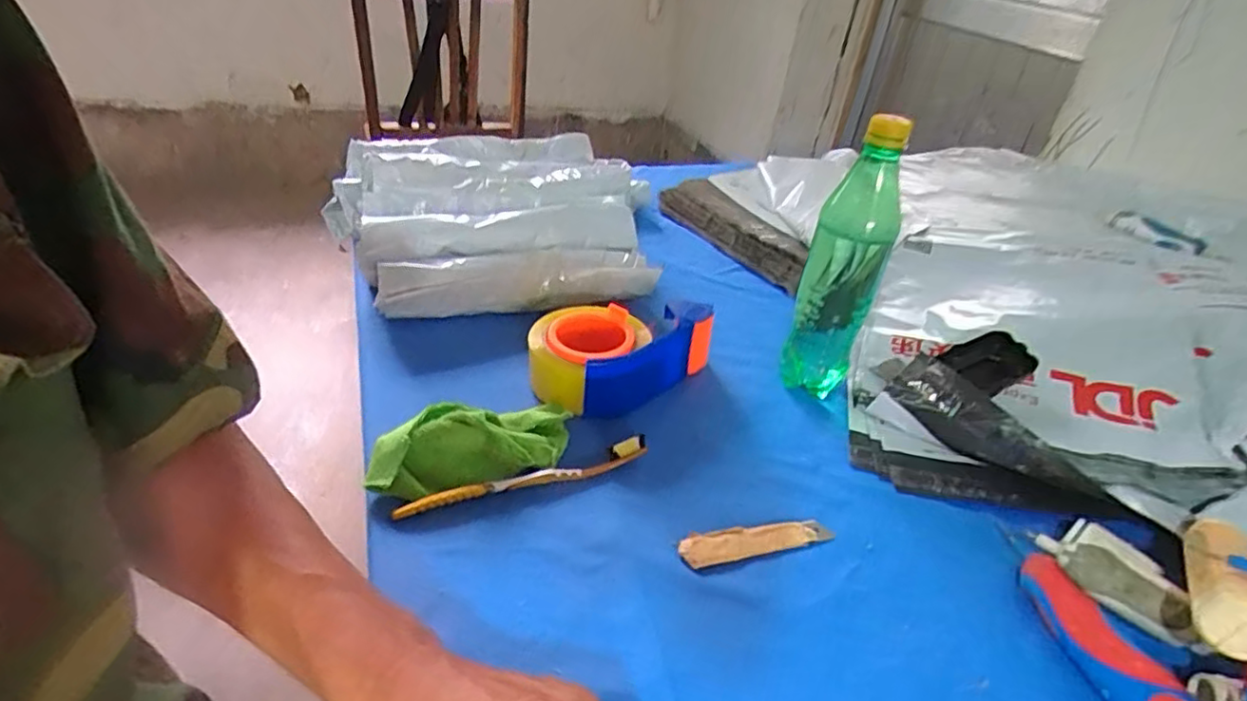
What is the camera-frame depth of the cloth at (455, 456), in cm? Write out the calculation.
Edges: (367, 465), (572, 417)
True size across the view ≈ 15.5 cm
Size in the image = √((572 - 367)² + (465 - 417)²) = 211 px
Focal length ≈ 650 px
Distance from the camera = focal length · true size / size in the image = 650 · 15.5 / 211 = 47.7 cm
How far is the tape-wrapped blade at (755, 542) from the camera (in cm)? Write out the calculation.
Edges: (678, 556), (820, 524)
True size across the view ≈ 9.9 cm
Size in the image = √((820 - 678)² + (556 - 524)²) = 146 px
Distance from the camera = focal length · true size / size in the image = 650 · 9.9 / 146 = 44.1 cm
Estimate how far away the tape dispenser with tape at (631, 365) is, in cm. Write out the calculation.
Edges: (529, 367), (709, 349)
True size across the view ≈ 15.9 cm
Size in the image = √((709 - 529)² + (367 - 349)²) = 181 px
Distance from the camera = focal length · true size / size in the image = 650 · 15.9 / 181 = 57.1 cm
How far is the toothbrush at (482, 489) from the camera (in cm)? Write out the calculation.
Edges: (394, 520), (647, 447)
True size across the view ≈ 18.8 cm
Size in the image = √((647 - 394)² + (520 - 447)²) = 263 px
Distance from the camera = focal length · true size / size in the image = 650 · 18.8 / 263 = 46.5 cm
